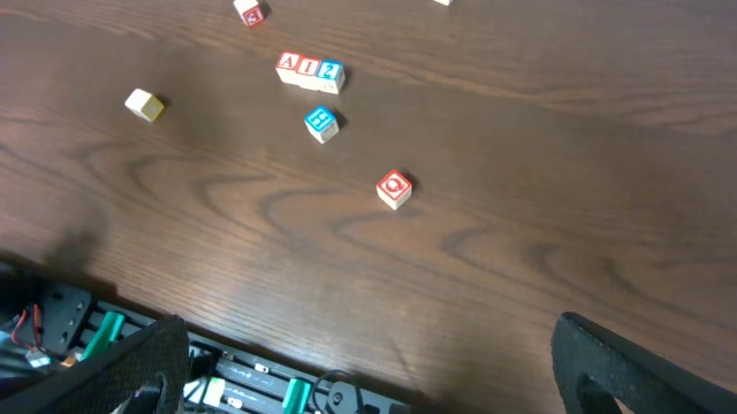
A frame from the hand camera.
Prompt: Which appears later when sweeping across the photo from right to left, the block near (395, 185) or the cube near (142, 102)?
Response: The cube

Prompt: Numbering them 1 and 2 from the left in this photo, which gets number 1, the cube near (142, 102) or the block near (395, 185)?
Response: The cube

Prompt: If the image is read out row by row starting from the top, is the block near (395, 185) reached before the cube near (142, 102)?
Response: No

